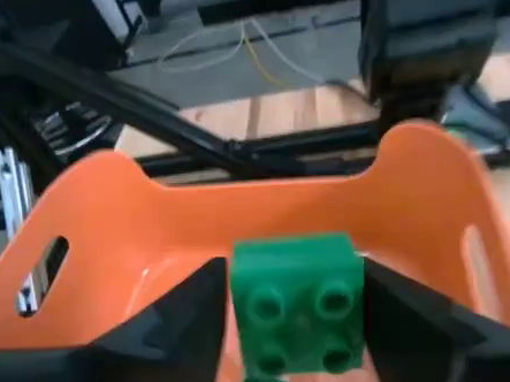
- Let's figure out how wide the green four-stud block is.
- 3.1 cm
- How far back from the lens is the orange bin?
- 28.7 cm
